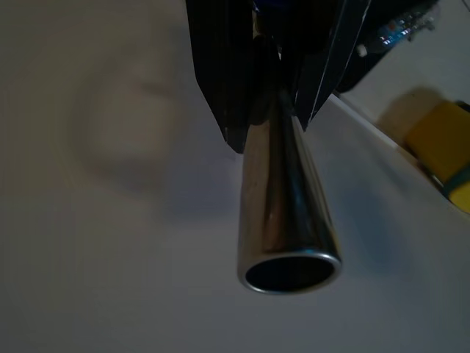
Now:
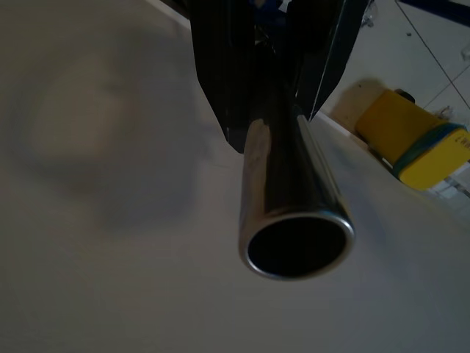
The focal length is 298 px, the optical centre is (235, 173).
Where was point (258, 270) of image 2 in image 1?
on the gripper
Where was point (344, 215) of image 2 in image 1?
on the gripper
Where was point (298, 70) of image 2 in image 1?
on the gripper
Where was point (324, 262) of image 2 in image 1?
on the gripper
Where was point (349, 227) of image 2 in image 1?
on the gripper
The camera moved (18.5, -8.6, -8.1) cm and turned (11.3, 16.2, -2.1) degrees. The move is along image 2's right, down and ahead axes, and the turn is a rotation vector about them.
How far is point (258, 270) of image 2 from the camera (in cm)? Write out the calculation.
Match in image 1: it moves with the camera, so can't triangulate
Depth: about 6.5 cm
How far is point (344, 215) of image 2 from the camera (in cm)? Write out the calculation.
Match in image 1: it moves with the camera, so can't triangulate
Depth: about 6.2 cm
